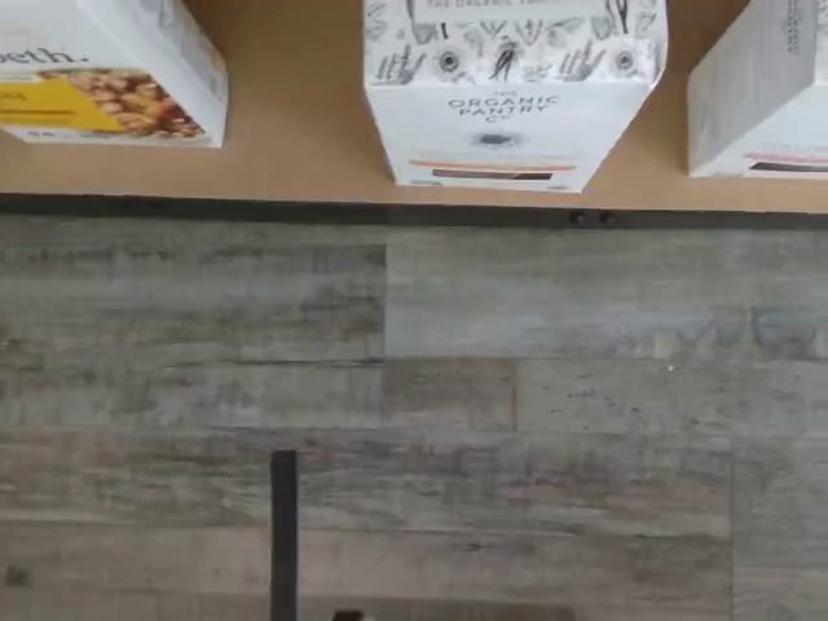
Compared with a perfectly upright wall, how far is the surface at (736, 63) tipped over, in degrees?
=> 1
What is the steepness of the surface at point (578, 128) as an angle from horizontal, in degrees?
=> 87
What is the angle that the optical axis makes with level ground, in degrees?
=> 86
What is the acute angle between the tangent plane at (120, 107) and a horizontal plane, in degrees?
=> 88
